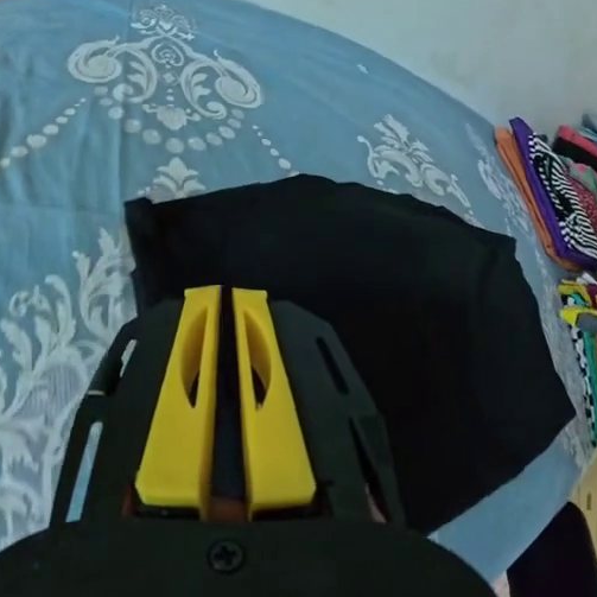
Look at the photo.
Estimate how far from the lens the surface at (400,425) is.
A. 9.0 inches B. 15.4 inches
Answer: B
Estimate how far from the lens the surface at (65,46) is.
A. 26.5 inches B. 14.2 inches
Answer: B
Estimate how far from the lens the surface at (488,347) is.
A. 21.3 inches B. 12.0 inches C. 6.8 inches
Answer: A
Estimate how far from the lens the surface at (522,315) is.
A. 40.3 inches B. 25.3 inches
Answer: B
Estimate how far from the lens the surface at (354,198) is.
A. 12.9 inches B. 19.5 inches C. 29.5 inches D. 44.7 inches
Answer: B
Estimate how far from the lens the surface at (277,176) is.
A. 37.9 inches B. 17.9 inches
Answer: B
